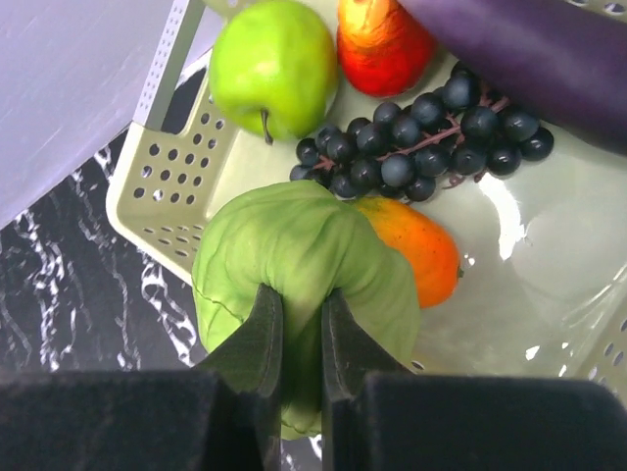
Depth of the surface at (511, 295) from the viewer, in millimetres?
Somewhere near 244 mm.

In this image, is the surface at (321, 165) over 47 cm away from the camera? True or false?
false

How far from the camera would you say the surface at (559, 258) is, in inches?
Maybe 9.2 in.

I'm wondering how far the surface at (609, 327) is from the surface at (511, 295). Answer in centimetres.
That's roughly 4.9 cm.

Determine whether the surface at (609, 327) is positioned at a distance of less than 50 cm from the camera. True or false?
true

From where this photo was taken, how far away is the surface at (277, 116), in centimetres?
I'd say 24.2 cm.

